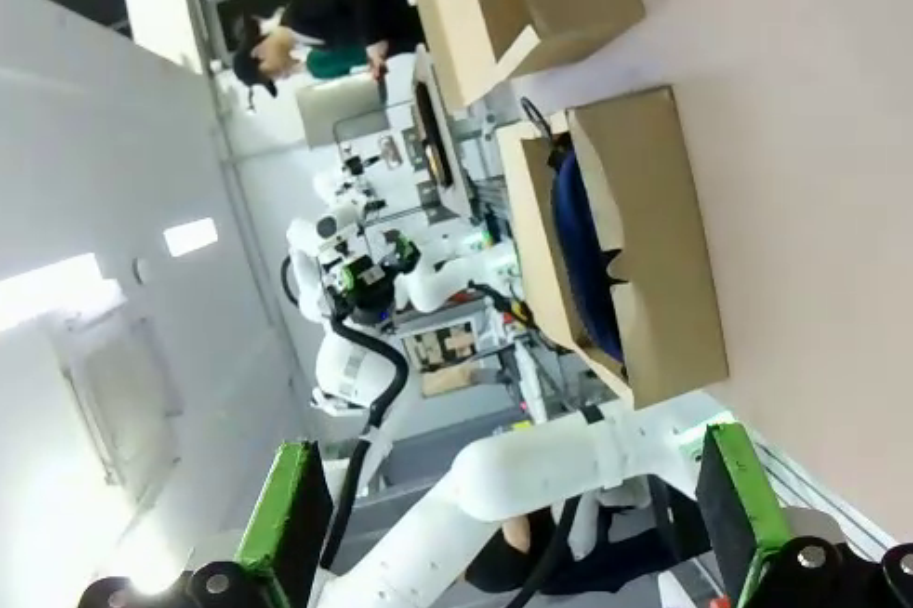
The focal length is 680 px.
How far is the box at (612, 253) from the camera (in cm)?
52.1
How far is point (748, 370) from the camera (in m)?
0.484
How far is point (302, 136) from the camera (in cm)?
604.0
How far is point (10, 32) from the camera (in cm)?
253.8
